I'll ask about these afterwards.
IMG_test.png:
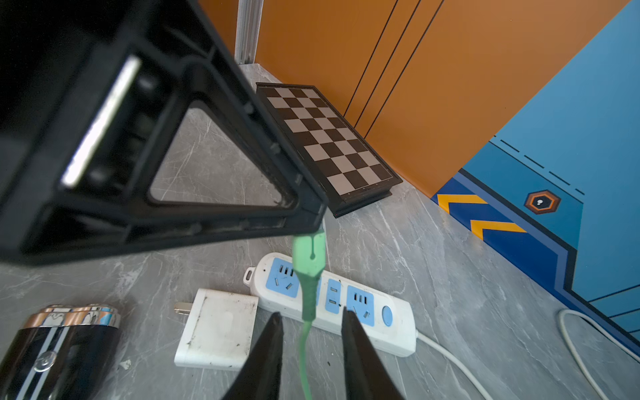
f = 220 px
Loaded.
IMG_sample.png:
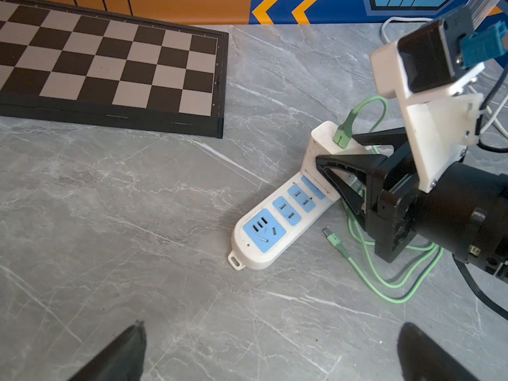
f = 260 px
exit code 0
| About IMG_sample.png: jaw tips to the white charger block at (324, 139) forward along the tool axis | 18 cm |
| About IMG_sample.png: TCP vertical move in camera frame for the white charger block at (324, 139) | up |
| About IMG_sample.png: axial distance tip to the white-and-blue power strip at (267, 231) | 16 cm |
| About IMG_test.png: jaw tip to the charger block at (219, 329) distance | 14 cm |
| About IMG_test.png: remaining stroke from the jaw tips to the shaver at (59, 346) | 3 cm |
